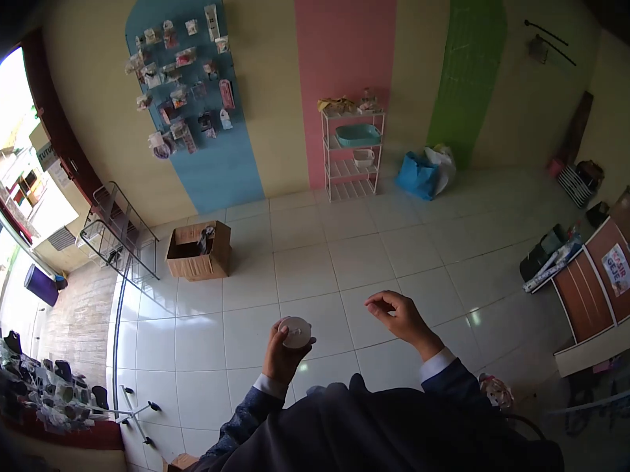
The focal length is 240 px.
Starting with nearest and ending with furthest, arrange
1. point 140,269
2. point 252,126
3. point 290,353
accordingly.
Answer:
point 290,353 → point 252,126 → point 140,269

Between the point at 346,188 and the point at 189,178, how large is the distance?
132.0cm

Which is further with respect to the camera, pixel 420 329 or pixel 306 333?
pixel 306 333

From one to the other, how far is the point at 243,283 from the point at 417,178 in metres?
1.55

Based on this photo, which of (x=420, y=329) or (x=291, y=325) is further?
(x=291, y=325)

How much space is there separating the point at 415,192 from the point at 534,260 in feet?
3.82

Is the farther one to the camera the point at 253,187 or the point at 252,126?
the point at 253,187

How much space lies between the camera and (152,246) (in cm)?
174.7

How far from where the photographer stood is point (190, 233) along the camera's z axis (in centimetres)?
151.0

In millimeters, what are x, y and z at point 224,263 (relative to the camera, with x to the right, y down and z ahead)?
(-631, 190, 1597)

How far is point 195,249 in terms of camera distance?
5.001 feet

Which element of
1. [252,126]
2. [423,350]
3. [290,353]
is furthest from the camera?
[252,126]

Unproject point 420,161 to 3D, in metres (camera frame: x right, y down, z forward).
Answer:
(0.901, -0.654, 1.891)

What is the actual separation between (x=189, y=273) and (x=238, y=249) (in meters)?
0.46

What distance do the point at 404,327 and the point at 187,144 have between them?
167.6 centimetres

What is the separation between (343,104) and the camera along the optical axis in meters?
1.36

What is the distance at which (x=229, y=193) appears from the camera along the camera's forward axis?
1.87 m

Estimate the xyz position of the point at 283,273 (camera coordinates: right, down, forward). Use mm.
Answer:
(-214, 257, 1646)

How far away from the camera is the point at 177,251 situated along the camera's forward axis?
4.790ft

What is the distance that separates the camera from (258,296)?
153.0 cm

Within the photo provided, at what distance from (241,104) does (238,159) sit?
1.429ft

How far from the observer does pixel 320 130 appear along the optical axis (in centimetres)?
170.2

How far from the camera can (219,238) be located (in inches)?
59.33
